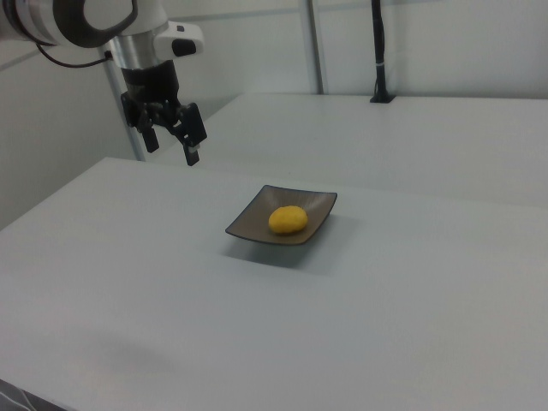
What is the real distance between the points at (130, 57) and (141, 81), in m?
0.04
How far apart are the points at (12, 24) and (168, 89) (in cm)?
21.2
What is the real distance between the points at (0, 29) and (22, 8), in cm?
5.3
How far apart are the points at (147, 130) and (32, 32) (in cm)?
25.0
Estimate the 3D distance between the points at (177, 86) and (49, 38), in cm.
19.6
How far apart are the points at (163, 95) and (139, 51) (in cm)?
7.5
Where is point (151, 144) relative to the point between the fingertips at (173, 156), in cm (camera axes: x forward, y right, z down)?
1.2, -3.9, -2.1
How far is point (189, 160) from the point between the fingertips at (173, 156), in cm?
5.1
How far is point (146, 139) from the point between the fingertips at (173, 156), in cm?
5.2
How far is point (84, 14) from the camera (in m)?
0.60
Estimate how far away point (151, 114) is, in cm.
80.5
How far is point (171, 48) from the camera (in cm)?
71.8
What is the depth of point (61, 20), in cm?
59.3
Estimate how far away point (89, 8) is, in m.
0.60
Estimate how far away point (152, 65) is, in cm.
73.2
